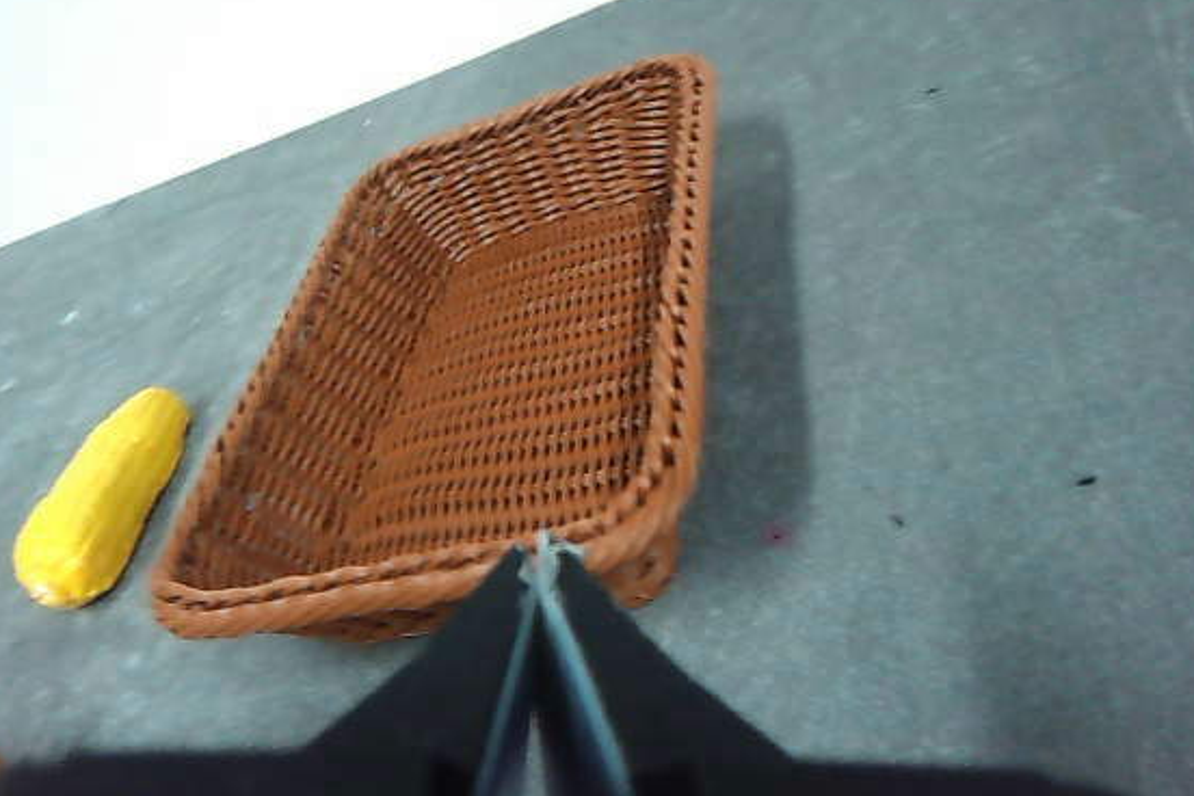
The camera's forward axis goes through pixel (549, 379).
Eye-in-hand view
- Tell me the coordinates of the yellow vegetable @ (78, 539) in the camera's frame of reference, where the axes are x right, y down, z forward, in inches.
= (-8.1, 2.8, 16.9)
